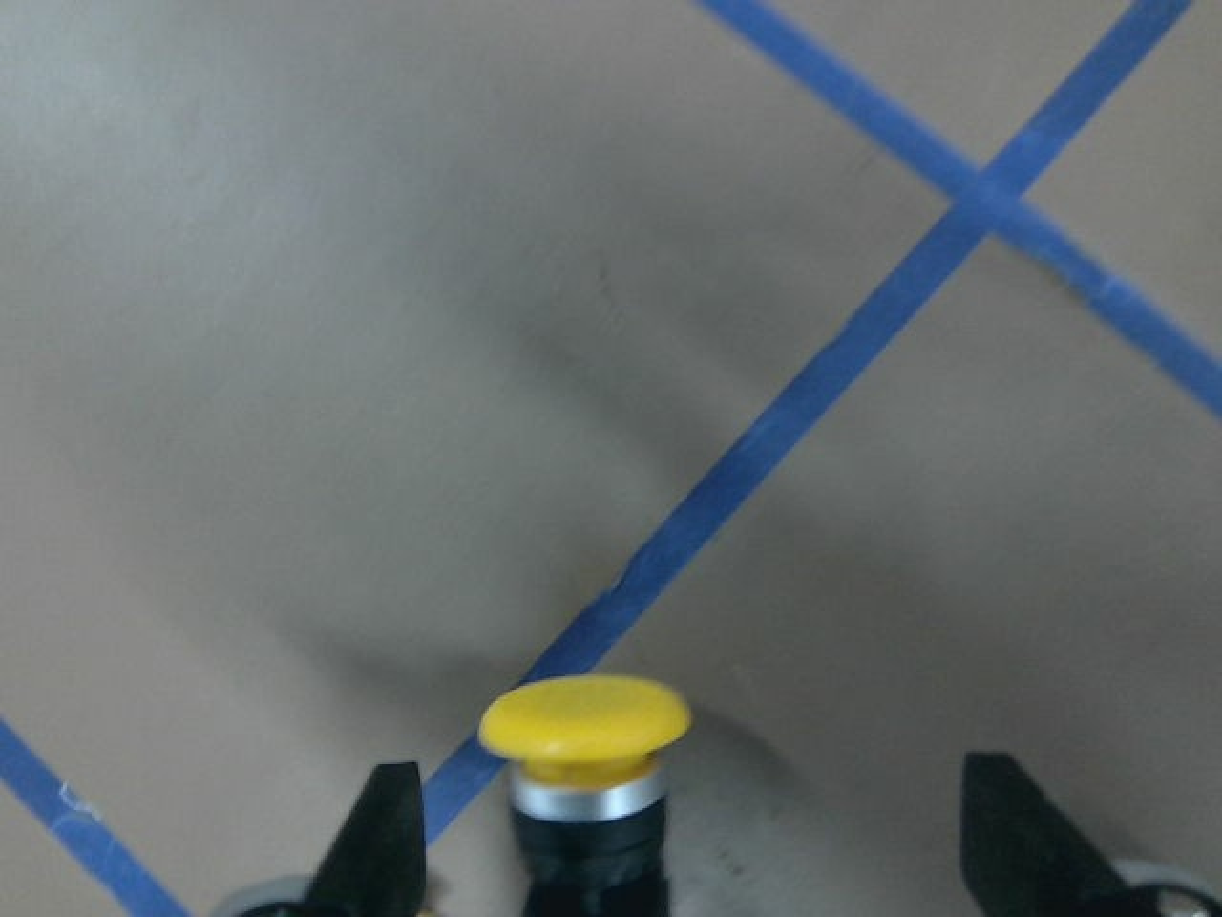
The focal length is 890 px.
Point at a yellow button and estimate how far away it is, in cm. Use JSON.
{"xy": [583, 730], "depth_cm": 15.5}
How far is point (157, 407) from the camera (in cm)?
20.7
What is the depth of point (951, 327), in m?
0.20
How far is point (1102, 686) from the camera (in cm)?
18.8
